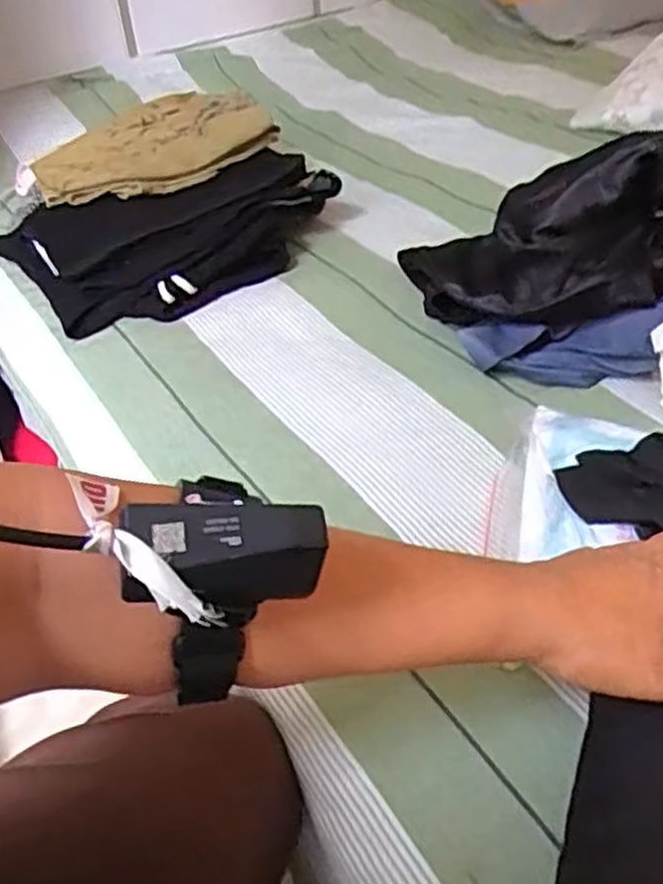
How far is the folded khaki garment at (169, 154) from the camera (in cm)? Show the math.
Edge pixels: (41, 196), (262, 107)
True span ~ 27.0 cm
Span in pixels = sqrt((262 - 41)**2 + (196 - 107)**2) = 238 px
Focal length ~ 780 px
Depth = focal length * true span / span in pixels = 780 * 27.0 / 238 = 88.5 cm
